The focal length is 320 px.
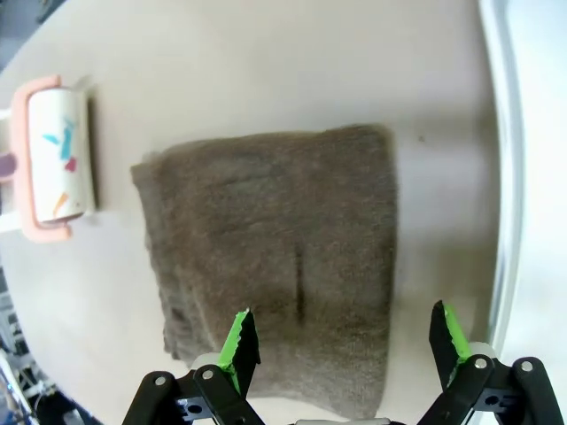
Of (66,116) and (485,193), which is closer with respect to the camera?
(485,193)

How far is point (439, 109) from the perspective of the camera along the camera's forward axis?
126 mm

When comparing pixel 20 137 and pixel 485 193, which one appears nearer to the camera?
pixel 485 193

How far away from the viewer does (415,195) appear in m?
0.139

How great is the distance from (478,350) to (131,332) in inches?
10.80

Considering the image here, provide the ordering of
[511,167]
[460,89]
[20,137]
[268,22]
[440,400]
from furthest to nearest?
[20,137] → [268,22] → [460,89] → [511,167] → [440,400]

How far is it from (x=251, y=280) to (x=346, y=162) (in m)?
0.082

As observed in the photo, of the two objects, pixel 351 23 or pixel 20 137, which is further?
pixel 20 137

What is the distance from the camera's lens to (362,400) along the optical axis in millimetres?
161

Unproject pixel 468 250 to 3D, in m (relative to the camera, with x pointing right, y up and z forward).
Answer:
(0.087, -0.013, 0.131)

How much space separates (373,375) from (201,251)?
0.121 metres

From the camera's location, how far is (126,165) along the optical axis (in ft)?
0.735

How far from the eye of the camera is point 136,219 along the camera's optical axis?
0.228m

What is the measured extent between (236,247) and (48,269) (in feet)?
1.050

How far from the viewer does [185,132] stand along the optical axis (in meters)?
0.192

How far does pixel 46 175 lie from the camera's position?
0.201 m

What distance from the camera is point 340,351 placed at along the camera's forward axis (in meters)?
0.160

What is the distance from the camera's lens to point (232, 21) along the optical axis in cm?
16.3

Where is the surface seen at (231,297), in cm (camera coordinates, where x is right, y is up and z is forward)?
(-2.7, -4.3, 18.3)

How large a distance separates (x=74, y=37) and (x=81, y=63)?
1.65 inches

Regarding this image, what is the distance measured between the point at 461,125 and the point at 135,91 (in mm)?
211

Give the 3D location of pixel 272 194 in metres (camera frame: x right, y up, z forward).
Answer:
(-0.003, 0.014, 0.161)

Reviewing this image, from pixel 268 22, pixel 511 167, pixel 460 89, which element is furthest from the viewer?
pixel 268 22
